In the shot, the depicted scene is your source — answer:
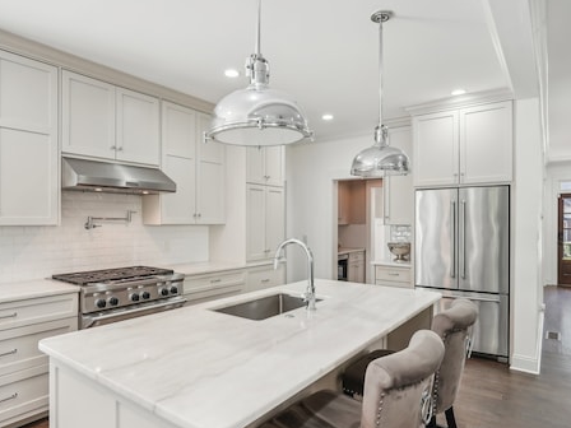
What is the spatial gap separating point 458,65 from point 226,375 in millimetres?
3037

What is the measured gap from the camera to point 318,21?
8.35 feet

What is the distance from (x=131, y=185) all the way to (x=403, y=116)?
318 cm

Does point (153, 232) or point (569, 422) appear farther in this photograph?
point (153, 232)

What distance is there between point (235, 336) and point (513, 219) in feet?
10.5

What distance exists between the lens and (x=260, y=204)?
15.2ft

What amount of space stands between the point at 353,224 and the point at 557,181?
4850 mm

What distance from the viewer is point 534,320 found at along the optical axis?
3.68 m

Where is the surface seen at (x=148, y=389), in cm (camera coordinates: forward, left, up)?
(118, 41, -53)

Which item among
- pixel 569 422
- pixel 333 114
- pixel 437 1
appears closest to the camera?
pixel 437 1

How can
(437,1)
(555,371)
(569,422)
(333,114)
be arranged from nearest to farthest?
(437,1) < (569,422) < (555,371) < (333,114)

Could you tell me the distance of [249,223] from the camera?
14.5ft

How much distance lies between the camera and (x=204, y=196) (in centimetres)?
421

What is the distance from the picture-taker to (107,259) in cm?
359

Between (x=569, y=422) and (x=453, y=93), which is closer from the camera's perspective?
(x=569, y=422)

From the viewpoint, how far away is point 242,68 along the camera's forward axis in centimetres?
332

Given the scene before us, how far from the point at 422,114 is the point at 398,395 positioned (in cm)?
372

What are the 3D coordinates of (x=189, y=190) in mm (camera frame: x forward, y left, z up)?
(4032, 981, 236)

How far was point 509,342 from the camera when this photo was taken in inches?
151

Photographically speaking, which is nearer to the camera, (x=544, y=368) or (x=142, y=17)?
(x=142, y=17)

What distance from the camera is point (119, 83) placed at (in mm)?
3389

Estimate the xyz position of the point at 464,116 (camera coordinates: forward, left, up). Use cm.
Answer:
(408, -179, 98)

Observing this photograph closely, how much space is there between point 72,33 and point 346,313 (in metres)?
2.54
